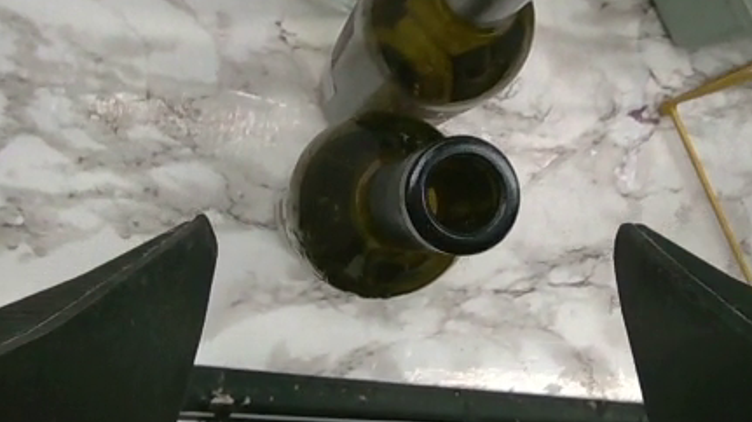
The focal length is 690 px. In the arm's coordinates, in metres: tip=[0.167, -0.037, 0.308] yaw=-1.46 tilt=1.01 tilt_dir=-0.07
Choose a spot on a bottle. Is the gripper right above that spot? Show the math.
Bottle: at (430, 201)
Where the gripper would land: (392, 235)
Error right in the picture ~ 0.007 m
Error up in the picture ~ 0.008 m
Picture right, in the arm's axes = (cos(yaw), sin(yaw)) = (cos(-1.46), sin(-1.46)) = (0.111, -0.994)
Picture up, in the arm's axes = (-sin(yaw), cos(yaw)) = (0.994, 0.111)
Move = error right * picture right + error up * picture up = 0.007 * (0.111, -0.994) + 0.008 * (0.994, 0.111) = (0.009, -0.006) m
New position = tip + move = (0.167, -0.037) + (0.009, -0.006) = (0.176, -0.043) m
Length of the move = sqrt(0.009**2 + (-0.006)**2) = 0.011 m
Lined up (within 0.02 m)? 0.011 < 0.02, so yes
